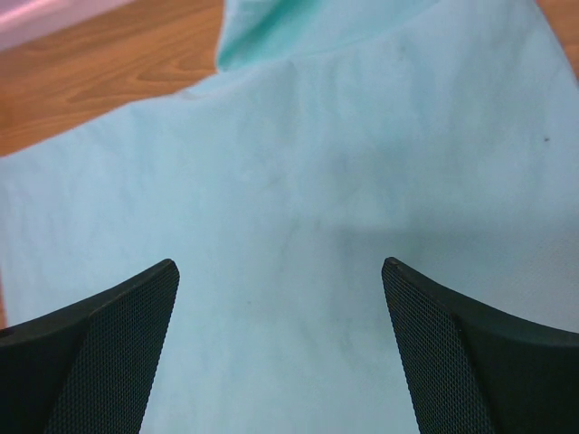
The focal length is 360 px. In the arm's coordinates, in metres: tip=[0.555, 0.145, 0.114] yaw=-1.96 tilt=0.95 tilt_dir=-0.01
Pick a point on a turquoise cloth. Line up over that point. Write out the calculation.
Turquoise cloth: at (363, 131)
Going straight down, the gripper lands at: (345, 247)
Gap right in the picture ≈ 0.013 m
Gap up in the picture ≈ 0.072 m
Picture right, in the arm's axes = (cos(yaw), sin(yaw)) = (cos(-1.96), sin(-1.96)) = (-0.379, -0.925)
Picture up, in the arm's axes = (-sin(yaw), cos(yaw)) = (0.925, -0.379)
Move = gap right · picture right + gap up · picture up = 0.013 · (-0.379, -0.925) + 0.072 · (0.925, -0.379) = (0.062, -0.039) m
Target = tip + move = (0.555, 0.145) + (0.062, -0.039) = (0.617, 0.106) m
Length of the move = √(0.062² + (-0.039)²) = 0.073 m
Already lined up (within 0.02 m)? 0.073 ≥ 0.02, so no
